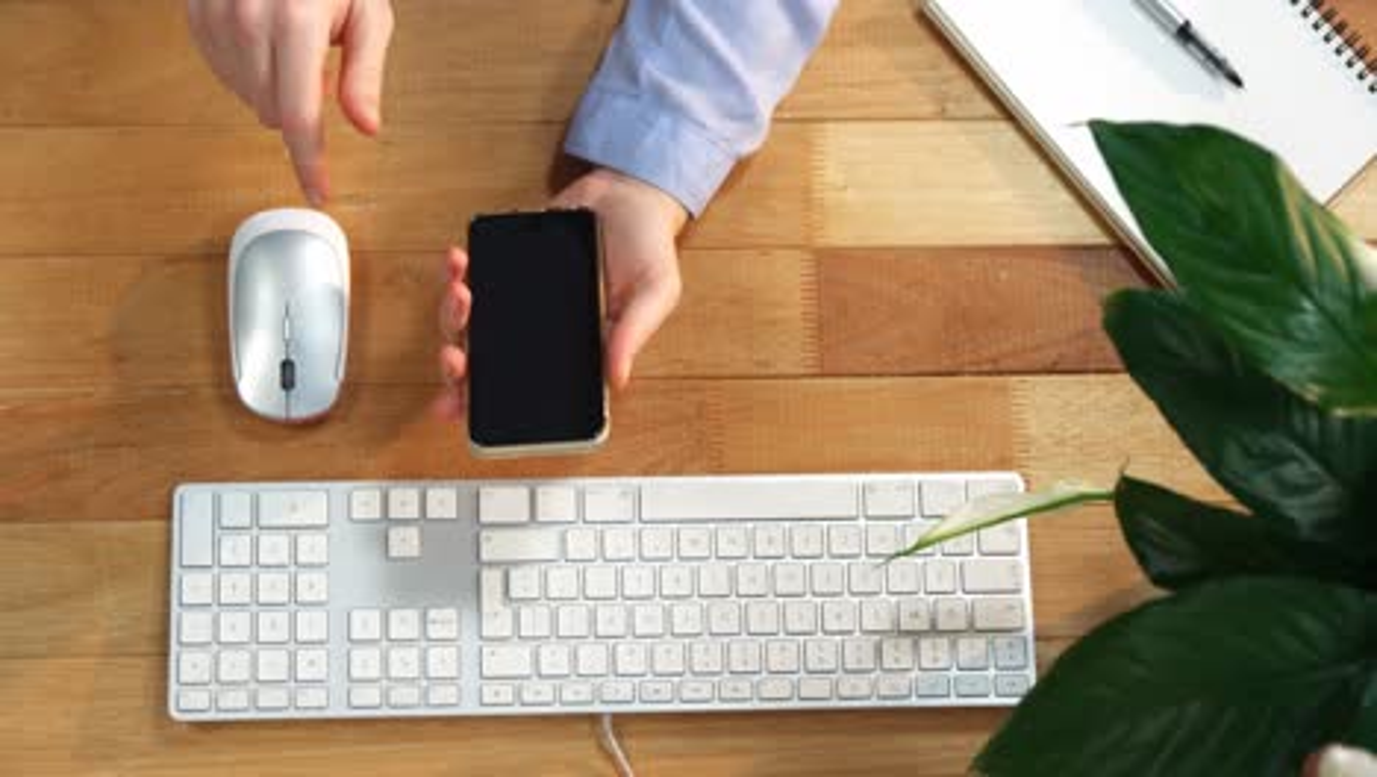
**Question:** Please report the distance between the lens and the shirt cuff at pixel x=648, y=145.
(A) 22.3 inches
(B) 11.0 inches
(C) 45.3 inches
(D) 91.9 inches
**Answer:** C

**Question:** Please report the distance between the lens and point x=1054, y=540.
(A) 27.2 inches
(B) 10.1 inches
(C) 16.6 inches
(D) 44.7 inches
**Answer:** D

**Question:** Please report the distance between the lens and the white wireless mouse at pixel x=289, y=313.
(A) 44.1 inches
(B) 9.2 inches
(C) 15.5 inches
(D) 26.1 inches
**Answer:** A

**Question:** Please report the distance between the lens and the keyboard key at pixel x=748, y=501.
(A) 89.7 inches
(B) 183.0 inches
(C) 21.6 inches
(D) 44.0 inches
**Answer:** D

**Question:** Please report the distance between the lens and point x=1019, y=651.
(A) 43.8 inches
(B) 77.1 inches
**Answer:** A

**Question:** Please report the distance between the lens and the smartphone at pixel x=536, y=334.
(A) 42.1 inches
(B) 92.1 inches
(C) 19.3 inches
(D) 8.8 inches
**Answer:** A

